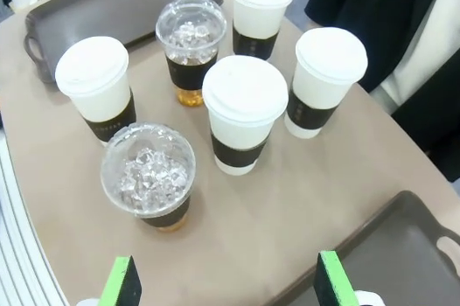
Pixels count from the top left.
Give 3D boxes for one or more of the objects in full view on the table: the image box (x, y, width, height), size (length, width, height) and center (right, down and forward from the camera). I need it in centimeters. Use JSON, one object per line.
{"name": "clear plastic iced cup", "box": [101, 123, 95, 108], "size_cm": [8.8, 8.7, 15.9], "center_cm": [-8.0, 5.0, 34.8]}
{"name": "white paper coffee cup", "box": [203, 56, 85, 120], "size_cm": [8.3, 7.6, 16.9], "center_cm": [1.2, -2.9, 38.8]}

